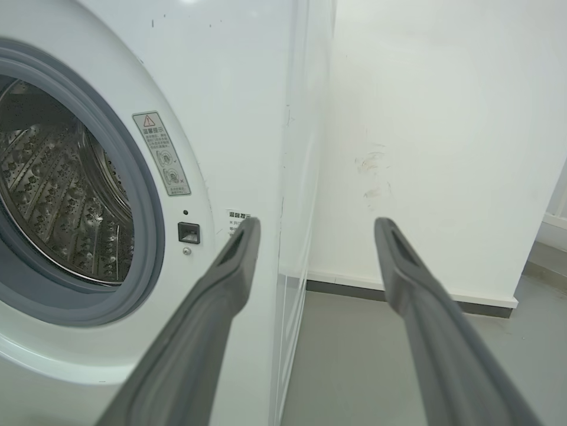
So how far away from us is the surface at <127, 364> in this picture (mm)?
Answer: I'd say 417 millimetres.
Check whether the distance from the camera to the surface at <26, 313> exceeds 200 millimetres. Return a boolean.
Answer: true
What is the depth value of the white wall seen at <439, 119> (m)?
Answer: 0.76 metres from the camera.
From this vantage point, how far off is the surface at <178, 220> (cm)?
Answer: Roughly 32 centimetres.
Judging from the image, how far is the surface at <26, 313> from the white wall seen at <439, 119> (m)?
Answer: Straight line: 0.95 metres.
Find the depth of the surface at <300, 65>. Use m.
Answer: Depth: 0.25 metres.
